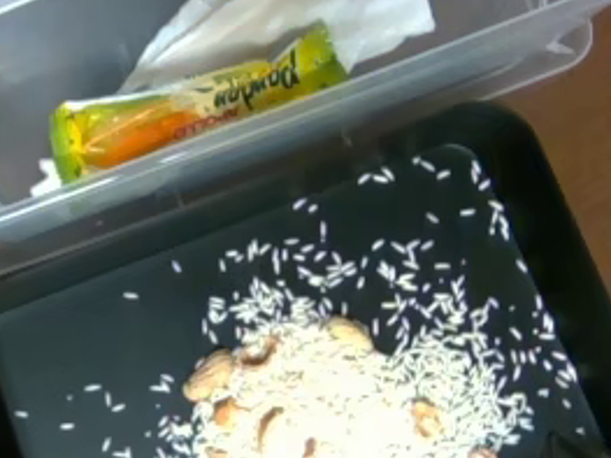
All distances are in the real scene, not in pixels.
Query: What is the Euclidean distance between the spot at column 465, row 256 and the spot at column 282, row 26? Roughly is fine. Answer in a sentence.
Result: The segment joining the spot at column 465, row 256 and the spot at column 282, row 26 has a length of 133 millimeters.
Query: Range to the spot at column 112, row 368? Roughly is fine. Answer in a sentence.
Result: The spot at column 112, row 368 appears at a camera distance of 341 millimeters.
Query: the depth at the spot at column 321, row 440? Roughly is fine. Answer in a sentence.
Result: The distance from the camera to the spot at column 321, row 440 is 346 millimeters.
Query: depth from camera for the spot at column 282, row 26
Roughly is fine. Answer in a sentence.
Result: From the lens, the spot at column 282, row 26 is about 343 millimeters away.
